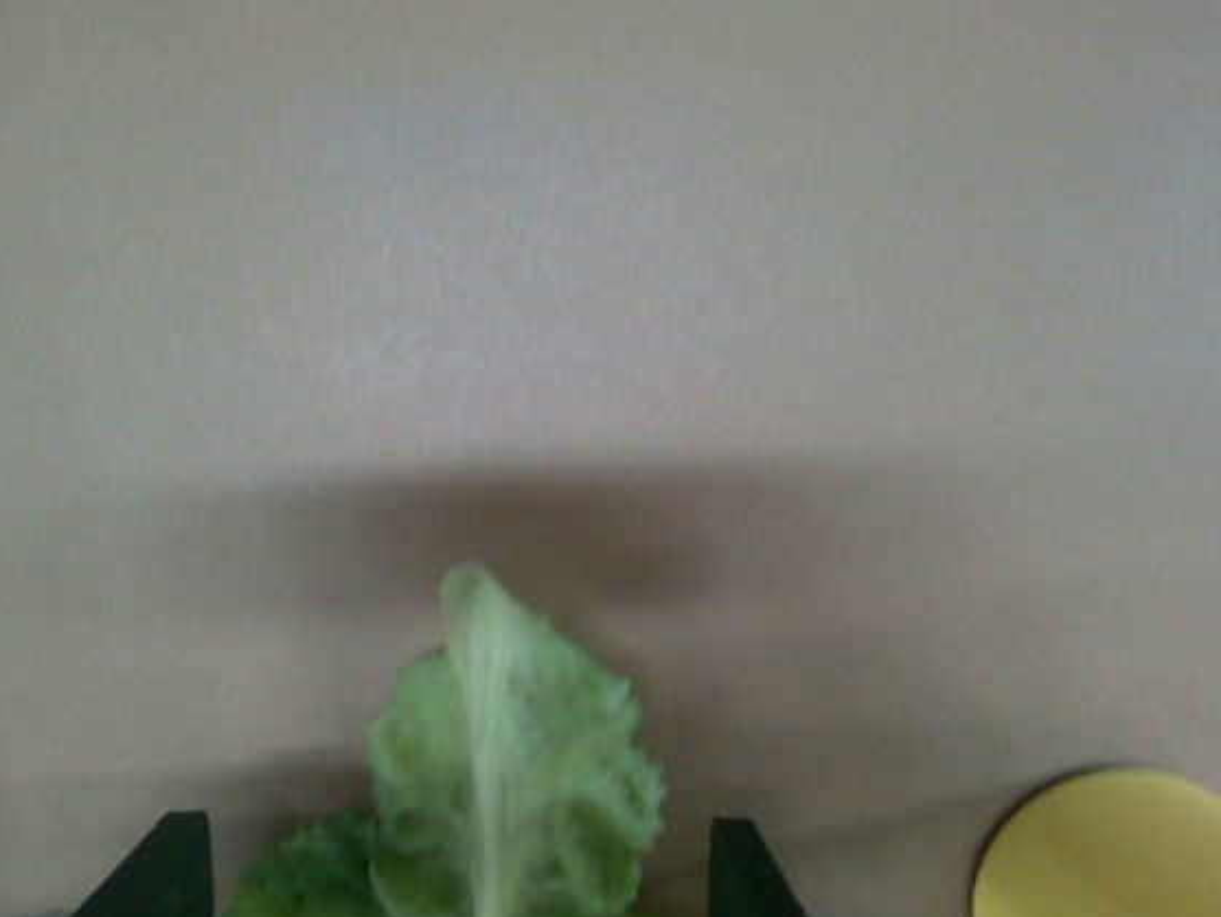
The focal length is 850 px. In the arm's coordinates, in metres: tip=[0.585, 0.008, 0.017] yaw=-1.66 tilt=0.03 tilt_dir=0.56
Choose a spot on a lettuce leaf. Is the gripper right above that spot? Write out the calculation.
Lettuce leaf: pixel (487, 889)
Spot straight below the gripper: (470, 831)
Offset right in the image: about 0.003 m
Offset up in the image: about -0.012 m
Image right, in the arm's axes = (cos(yaw), sin(yaw)) = (cos(-1.66), sin(-1.66)) = (-0.089, -0.996)
Image up, in the arm's axes = (-sin(yaw), cos(yaw)) = (0.996, -0.089)
Move = offset right * image right + offset up * image up = 0.003 * (-0.089, -0.996) + (-0.012) * (0.996, -0.089) = (-0.012, -0.002) m
Goal = tip + move = (0.585, 0.008) + (-0.012, -0.002) = (0.573, 0.006) m
Distance to move = sqrt((-0.012)^2 + (-0.002)^2) = 0.012 m
Lined up (within 0.02 m)? 0.012 < 0.02, so yes
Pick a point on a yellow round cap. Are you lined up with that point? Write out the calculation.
Yellow round cap: pixel (1101, 880)
Spot straight below the gripper: (470, 831)
Offset right in the image: about 0.120 m
Offset up in the image: about -0.007 m
Image right, in the arm's axes = (cos(yaw), sin(yaw)) = (cos(-1.66), sin(-1.66)) = (-0.089, -0.996)
Image up, in the arm's axes = (-sin(yaw), cos(yaw)) = (0.996, -0.089)
Move = offset right * image right + offset up * image up = 0.120 * (-0.089, -0.996) + (-0.007) * (0.996, -0.089) = (-0.018, -0.119) m
Goal = tip + move = (0.585, 0.008) + (-0.018, -0.119) = (0.567, -0.111) m
Distance to move = sqrt((-0.018)^2 + (-0.119)^2) = 0.120 m
Lined up (within 0.02 m)? 0.120 >= 0.02, so no
